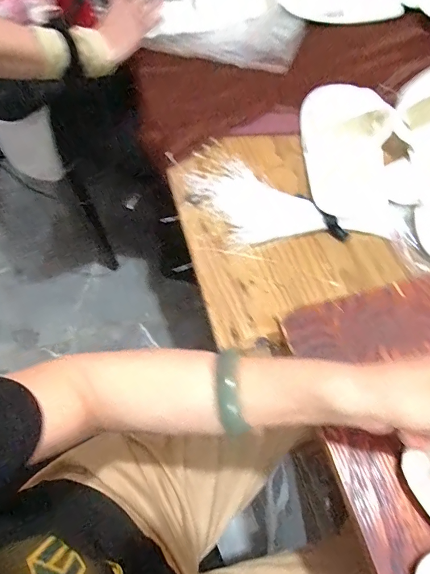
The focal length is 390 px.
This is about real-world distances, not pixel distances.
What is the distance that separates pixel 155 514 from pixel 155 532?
0.017m

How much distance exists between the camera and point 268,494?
2.832 feet

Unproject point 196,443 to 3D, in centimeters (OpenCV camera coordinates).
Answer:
(-2.4, 19.8, 48.4)

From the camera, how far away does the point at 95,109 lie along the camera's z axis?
767 mm

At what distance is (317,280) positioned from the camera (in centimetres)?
45.6

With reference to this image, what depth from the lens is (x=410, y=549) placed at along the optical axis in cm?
27.1

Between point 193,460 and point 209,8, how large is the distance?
900 millimetres

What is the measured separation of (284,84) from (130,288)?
74.1cm

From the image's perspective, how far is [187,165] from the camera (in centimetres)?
54.1

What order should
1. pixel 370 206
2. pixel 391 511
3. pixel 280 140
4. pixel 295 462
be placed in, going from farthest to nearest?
pixel 295 462 > pixel 280 140 > pixel 370 206 > pixel 391 511

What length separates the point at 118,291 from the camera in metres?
1.191

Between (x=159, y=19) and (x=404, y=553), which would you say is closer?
(x=404, y=553)

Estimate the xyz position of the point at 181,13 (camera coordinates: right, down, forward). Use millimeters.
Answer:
(-68, -559, 810)

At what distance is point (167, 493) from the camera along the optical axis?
1.431 feet

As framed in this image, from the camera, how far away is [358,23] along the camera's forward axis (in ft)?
2.454

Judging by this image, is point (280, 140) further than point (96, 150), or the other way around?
point (96, 150)

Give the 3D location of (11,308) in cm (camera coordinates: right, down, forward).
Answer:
(-62.1, 6.6, 119.1)

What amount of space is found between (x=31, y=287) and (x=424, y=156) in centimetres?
107.7

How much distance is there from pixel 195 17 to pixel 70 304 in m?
0.825

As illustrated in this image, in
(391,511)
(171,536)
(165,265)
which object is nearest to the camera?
(391,511)

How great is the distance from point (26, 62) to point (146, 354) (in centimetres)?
50.7

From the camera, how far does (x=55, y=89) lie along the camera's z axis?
2.217 feet
